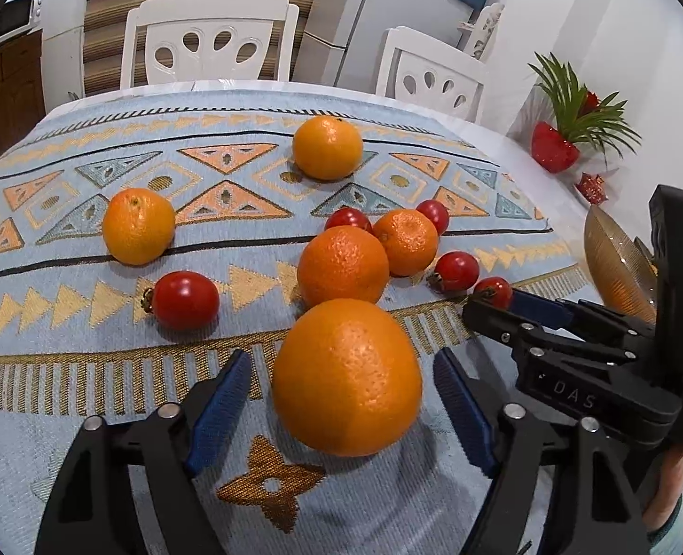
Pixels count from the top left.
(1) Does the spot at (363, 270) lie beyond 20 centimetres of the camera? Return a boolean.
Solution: False
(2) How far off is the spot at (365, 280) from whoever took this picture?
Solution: Around 12.8 centimetres.
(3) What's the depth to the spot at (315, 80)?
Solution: Around 100.7 centimetres.
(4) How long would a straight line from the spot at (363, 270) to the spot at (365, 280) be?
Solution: Around 0.5 centimetres.
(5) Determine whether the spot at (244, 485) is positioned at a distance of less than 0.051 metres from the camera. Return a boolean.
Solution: False
